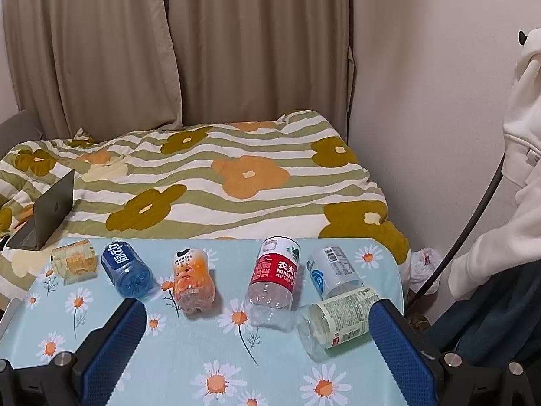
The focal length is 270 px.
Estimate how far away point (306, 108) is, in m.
1.54
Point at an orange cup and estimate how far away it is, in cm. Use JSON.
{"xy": [192, 280], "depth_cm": 34.7}
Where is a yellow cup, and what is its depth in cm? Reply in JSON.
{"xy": [76, 262], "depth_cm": 39.6}
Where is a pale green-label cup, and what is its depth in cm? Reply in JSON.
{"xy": [339, 320], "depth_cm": 29.2}
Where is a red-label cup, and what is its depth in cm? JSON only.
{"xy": [272, 284], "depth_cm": 34.1}
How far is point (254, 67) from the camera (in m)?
1.33
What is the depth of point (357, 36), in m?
1.06
